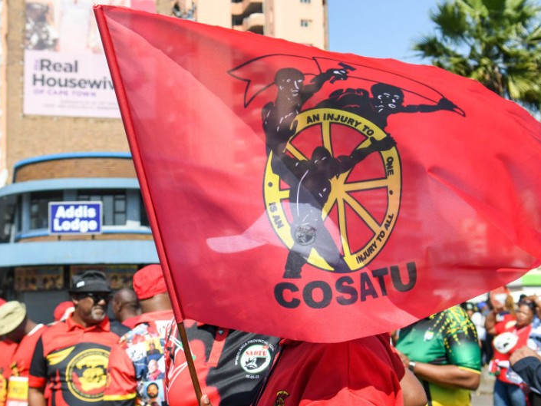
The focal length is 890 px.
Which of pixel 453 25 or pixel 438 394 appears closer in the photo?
pixel 438 394

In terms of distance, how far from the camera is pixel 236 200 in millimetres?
3322

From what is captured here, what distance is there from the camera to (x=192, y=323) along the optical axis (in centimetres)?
438

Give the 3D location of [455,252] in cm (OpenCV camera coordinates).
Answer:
(67, 18, 325)

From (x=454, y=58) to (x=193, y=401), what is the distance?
48.4ft

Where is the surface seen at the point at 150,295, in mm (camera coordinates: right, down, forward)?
(-778, 598, 5767)

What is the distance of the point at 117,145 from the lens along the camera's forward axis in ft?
169

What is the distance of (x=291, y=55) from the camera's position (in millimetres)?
3539

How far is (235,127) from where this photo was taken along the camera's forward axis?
3.40 metres

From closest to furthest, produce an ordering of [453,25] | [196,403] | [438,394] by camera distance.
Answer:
[196,403] < [438,394] < [453,25]

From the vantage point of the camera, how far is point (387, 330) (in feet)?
10.0

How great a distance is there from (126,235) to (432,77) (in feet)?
118

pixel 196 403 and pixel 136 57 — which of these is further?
pixel 196 403

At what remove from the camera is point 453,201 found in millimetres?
3335

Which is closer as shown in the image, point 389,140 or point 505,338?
point 389,140

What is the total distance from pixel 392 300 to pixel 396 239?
218 millimetres

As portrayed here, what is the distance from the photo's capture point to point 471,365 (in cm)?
552

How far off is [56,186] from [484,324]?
25136 mm

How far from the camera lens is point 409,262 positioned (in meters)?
3.21

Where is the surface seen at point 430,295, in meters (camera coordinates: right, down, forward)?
(0.57, 0.33, 3.21)

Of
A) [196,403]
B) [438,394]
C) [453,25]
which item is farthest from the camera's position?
[453,25]

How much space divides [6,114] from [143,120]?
48789mm

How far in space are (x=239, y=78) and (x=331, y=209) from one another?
2.14 ft
